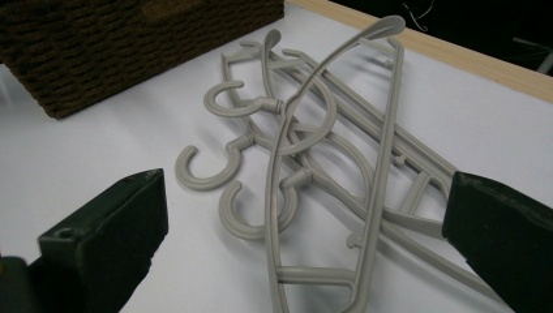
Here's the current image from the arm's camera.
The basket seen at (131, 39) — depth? approximately 0.347 m
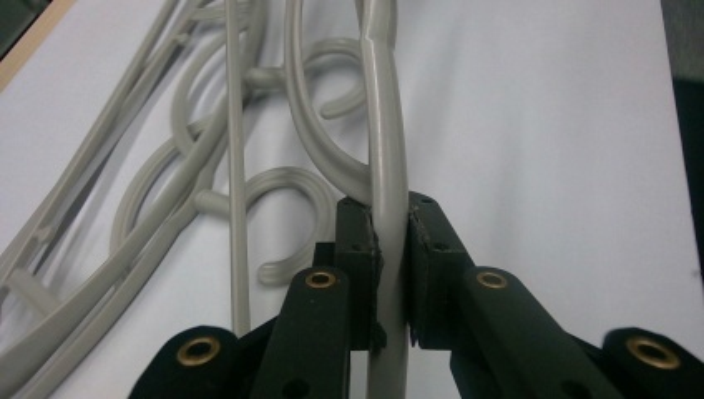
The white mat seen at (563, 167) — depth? approximately 0.169 m
